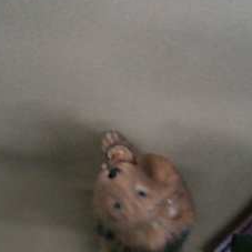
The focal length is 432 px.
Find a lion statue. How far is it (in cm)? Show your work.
Location: (140, 239)
Opposite edges: (98, 236), (182, 249)
Size in pixels = sqrt((182 - 98)^2 + (249 - 236)^2) = 85 px
Physical size ≈ 3.2 cm
Depth = focal length * physical size / size in pixels = 432 * 3.2 / 85 = 16.3 cm
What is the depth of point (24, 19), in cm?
17.6
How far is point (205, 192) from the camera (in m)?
0.197
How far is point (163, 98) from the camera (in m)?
0.185
